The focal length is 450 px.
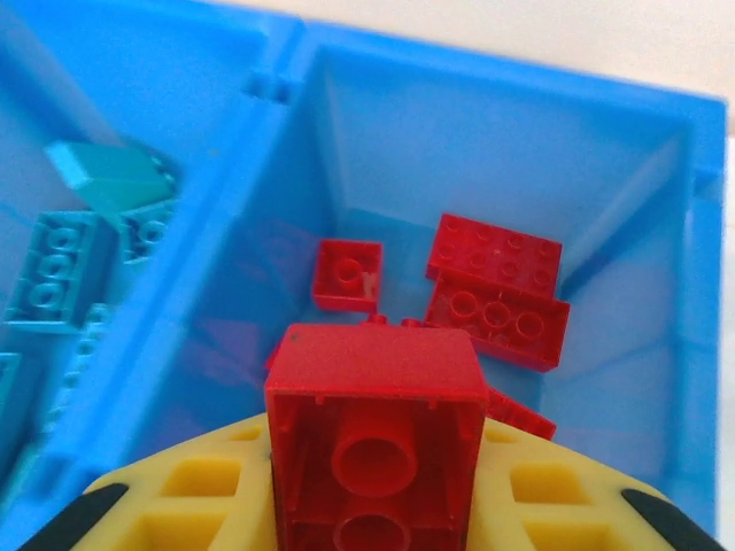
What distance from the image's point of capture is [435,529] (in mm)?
73

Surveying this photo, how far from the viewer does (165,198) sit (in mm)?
262

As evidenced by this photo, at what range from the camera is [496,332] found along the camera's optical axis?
214 millimetres

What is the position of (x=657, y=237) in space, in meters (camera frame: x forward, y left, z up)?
(0.150, -0.098, 0.013)

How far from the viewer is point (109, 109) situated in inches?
9.76

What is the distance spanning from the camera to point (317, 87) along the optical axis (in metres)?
0.172

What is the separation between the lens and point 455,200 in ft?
0.733

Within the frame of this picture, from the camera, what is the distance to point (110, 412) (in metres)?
0.118

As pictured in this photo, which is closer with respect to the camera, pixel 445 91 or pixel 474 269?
pixel 445 91

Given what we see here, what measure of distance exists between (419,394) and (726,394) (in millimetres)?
234

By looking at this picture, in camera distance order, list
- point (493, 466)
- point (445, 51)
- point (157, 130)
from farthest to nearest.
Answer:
point (157, 130) → point (445, 51) → point (493, 466)

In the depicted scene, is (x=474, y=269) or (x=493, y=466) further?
(x=474, y=269)

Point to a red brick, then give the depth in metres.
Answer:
(374, 443), 0.072 metres

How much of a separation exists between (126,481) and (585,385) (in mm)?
163

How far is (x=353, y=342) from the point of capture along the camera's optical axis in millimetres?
75

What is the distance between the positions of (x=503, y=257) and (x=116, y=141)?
0.237m

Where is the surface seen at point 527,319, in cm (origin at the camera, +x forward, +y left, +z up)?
(21.5, -7.7, -2.1)

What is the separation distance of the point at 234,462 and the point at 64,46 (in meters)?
0.231
